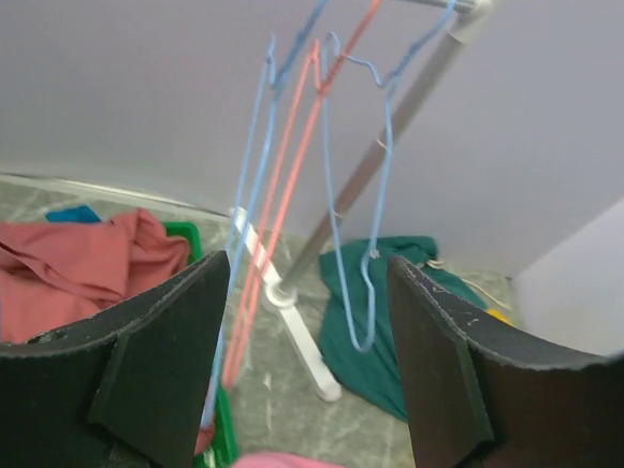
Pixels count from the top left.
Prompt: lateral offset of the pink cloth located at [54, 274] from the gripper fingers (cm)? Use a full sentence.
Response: Relative to the jaws, the side-to-side position of the pink cloth located at [54, 274] is 29.9 cm to the left.

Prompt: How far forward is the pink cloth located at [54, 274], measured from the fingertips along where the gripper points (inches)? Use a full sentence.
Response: Looking down the gripper's axis, the fingertips are behind the pink cloth located at [54, 274] by 6.3 in.

